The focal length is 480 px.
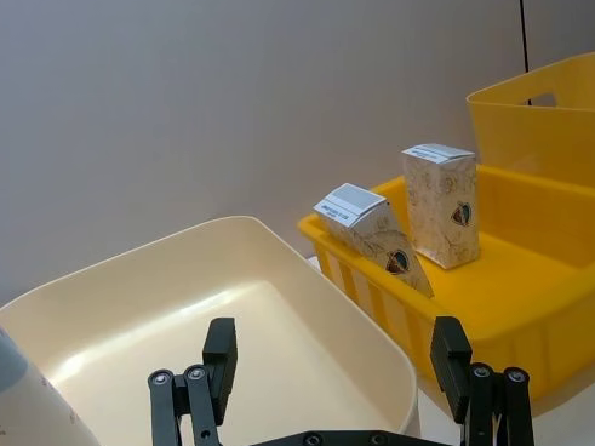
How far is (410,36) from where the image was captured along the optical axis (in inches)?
19.95

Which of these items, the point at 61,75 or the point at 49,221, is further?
the point at 49,221

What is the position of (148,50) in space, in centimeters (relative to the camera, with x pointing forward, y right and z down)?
(42.5, -12.9, -15.0)

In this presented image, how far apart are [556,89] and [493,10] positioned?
11.8cm

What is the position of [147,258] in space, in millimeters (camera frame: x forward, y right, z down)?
(463, -144, 35)

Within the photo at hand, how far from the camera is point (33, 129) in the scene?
0.41m

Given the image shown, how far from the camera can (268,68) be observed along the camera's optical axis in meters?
0.46

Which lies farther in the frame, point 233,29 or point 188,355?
point 233,29

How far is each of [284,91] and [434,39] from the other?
0.592ft

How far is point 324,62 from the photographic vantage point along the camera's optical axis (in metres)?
0.48

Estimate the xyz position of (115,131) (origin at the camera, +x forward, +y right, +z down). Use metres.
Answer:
(0.434, -0.161, -0.081)

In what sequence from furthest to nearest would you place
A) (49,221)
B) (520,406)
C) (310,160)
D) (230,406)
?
(310,160) → (49,221) → (230,406) → (520,406)

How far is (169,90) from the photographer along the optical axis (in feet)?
1.44

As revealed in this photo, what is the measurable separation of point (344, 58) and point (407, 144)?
0.12m

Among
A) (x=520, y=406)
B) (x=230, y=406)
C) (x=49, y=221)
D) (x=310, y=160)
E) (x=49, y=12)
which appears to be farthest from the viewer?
(x=310, y=160)

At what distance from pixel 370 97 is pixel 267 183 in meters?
0.14

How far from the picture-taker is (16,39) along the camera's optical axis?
0.39 m

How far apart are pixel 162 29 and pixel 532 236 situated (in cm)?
36.6

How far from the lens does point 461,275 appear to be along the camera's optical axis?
406 mm

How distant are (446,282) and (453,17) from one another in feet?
0.99

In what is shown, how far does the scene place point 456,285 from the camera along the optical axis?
39.5 cm

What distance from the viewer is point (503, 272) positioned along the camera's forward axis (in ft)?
1.30

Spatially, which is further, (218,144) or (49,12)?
(218,144)
